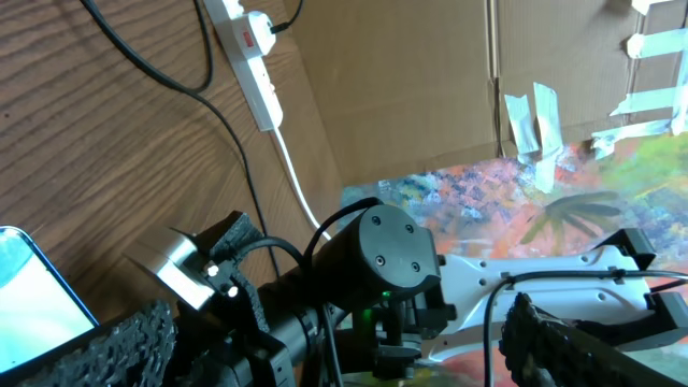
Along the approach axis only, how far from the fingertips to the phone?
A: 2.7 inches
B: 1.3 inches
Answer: B
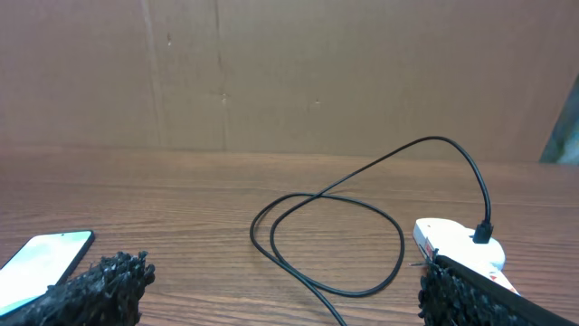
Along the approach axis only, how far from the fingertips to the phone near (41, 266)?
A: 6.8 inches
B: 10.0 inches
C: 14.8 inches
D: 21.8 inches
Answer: A
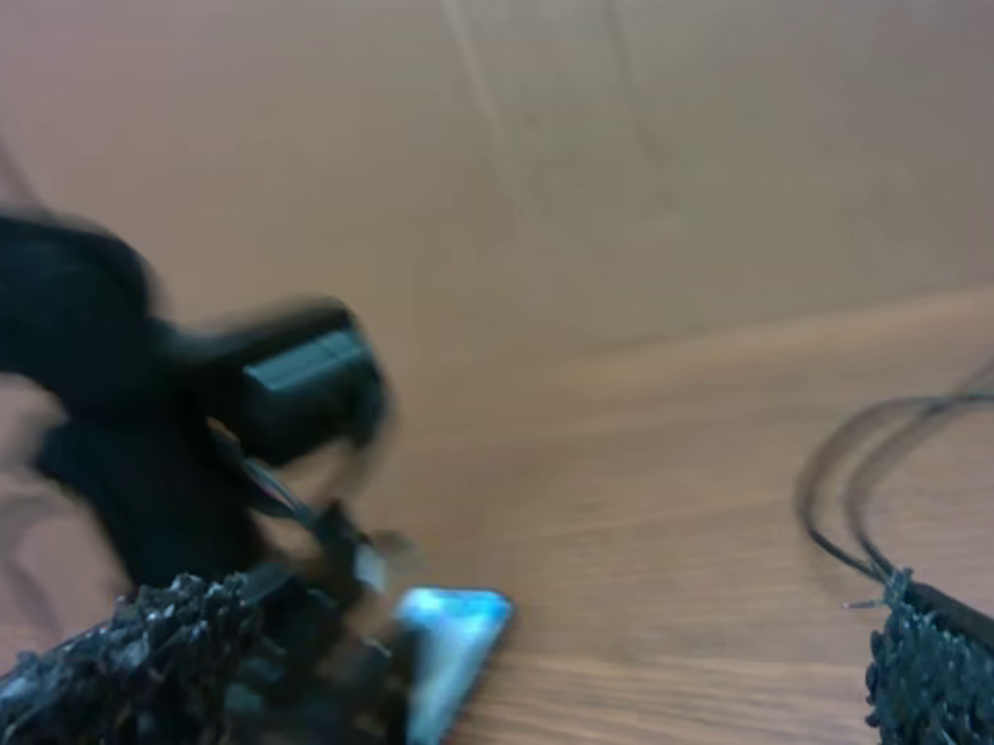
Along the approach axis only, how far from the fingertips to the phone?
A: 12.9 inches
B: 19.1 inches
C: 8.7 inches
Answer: C
